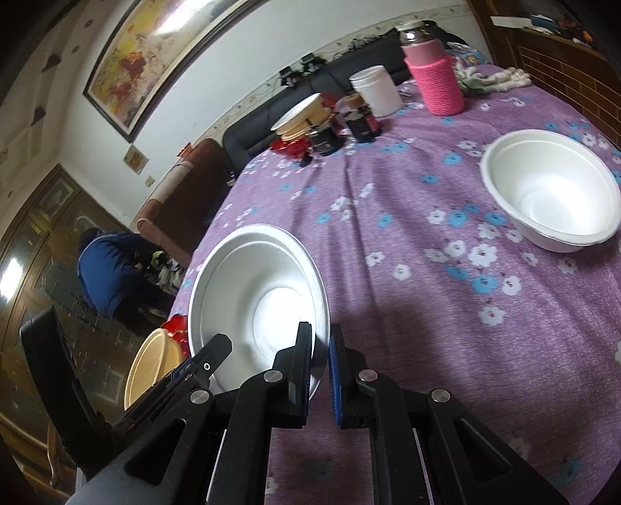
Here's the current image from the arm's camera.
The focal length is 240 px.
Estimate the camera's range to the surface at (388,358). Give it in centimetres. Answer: Approx. 17.8 centimetres
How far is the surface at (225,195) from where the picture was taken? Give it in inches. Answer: Approx. 58.7 inches
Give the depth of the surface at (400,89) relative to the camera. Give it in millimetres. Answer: Approx. 472 millimetres
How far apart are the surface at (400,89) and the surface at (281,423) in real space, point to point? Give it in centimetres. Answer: Approx. 69.6 centimetres
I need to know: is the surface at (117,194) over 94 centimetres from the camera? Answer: Yes
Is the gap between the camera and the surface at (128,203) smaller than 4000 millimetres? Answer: Yes
